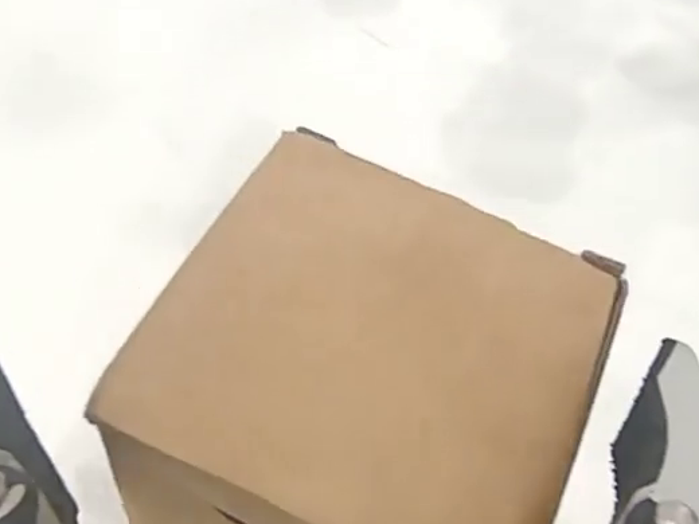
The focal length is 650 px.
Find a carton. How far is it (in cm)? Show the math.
Location: (366, 378)
Endpoints: (147, 313), (562, 493)
Apparent span = √((562 - 147)² + (493 - 313)²) = 452 px
True span ≈ 7.5 cm
Depth = focal length · true span / apparent span = 650 · 7.5 / 452 = 10.8 cm
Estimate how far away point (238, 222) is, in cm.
12.4
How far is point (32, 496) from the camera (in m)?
0.08
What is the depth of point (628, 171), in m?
0.28
